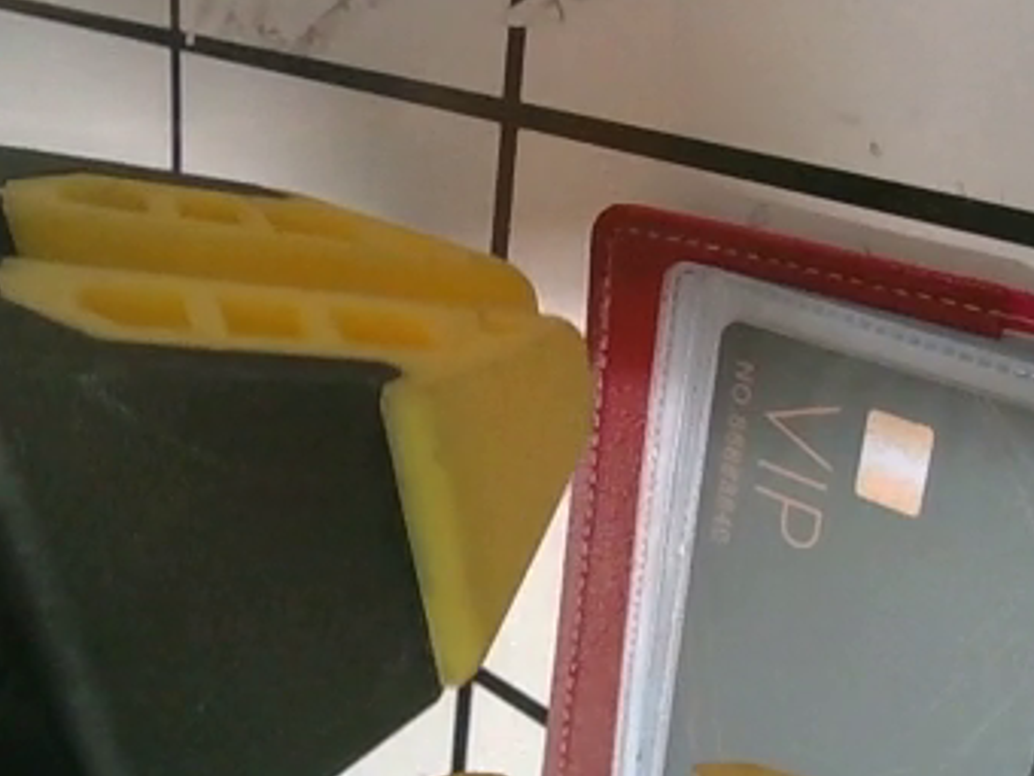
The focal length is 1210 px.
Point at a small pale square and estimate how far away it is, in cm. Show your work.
Location: (895, 451)
Edges: (887, 506), (901, 419)
Apparent size = sqrt((901 - 887)**2 + (506 - 419)**2) = 88 px
Real size ~ 1.1 cm
Depth = focal length * real size / apparent size = 1210 * 1.1 / 88 = 15.1 cm
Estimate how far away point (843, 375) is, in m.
0.144
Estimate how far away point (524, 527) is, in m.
0.129
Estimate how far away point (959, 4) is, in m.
0.136
